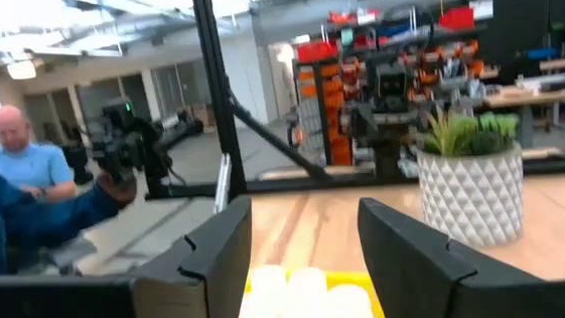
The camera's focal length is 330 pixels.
which is deeper the spot at (93, 15) or the spot at (297, 64)
The spot at (93, 15)
Give me the range from the camera to the spot at (404, 279). In centimetres, please. Roughly is fine. Say it as you would aloud.
Eight centimetres
Which one is more in the foreground, the spot at (347, 305) or the spot at (140, 34)?
The spot at (347, 305)
how far away is the spot at (117, 187) from the camera in this shot
In centimetres, please. Roughly is fine. Say it as you would aloud.
Seventy-five centimetres
For this image, determine the depth of the spot at (380, 100). In centimetres, please. Roughly is fine. Say it as you would aloud.
Fifty-seven centimetres
How far are the spot at (297, 64) and the spot at (404, 279) from each other in centimetres? Roughly is fine. Say it as you would aloud.
Two hundred seventy centimetres
Say how far the spot at (347, 305) is from the spot at (93, 15). In centimetres, please. Roughly is fine. Say it as you would aloud.
Five hundred twenty-seven centimetres
Give an estimate of the distance between the spot at (117, 187) and the spot at (140, 34). In centimetres, please. Roughly is fine. Say it as you would aloud.
Four hundred eighty-five centimetres
